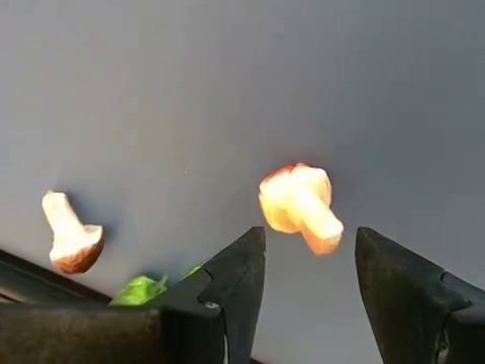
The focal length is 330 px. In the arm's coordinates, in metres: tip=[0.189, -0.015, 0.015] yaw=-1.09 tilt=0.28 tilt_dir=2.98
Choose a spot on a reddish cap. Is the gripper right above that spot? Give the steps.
Reddish cap: at (297, 205)
Going straight down, the gripper lands at: (301, 237)
Offset right in the image ≈ -0.002 m
Offset up in the image ≈ 0.007 m
Image right, in the arm's axes = (cos(yaw), sin(yaw)) = (cos(-1.09), sin(-1.09)) = (0.462, -0.887)
Image up, in the arm's axes = (-sin(yaw), cos(yaw)) = (0.887, 0.462)
Move = offset right * image right + offset up * image up = -0.002 * (0.462, -0.887) + 0.007 * (0.887, 0.462) = (0.005, 0.005) m
Target = tip + move = (0.189, -0.015) + (0.005, 0.005) = (0.194, -0.010) m
Length of the move = sqrt(0.005^2 + 0.005^2) = 0.007 m
Lined up (within 0.02 m)? 0.007 < 0.02, so yes
